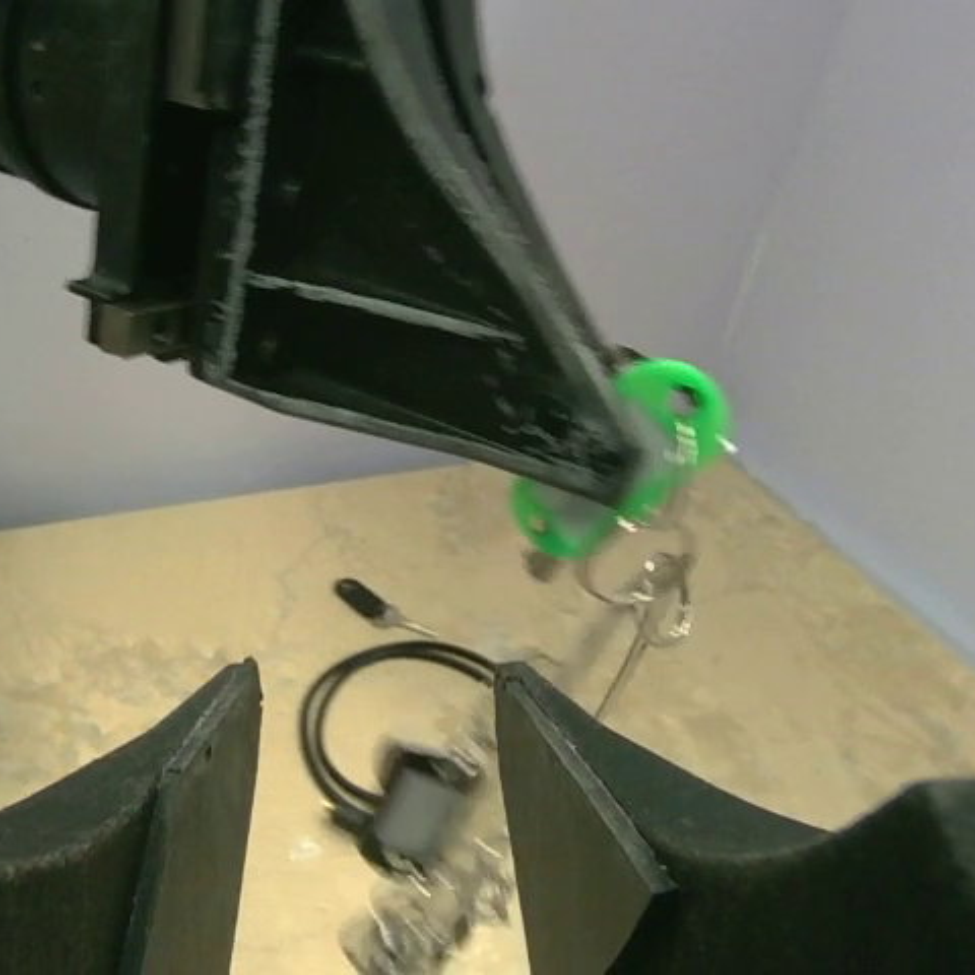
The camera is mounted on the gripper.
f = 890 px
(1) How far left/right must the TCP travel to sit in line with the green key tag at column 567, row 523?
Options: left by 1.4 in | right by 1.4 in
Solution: right by 1.4 in
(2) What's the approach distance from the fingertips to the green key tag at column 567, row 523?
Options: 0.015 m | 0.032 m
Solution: 0.032 m
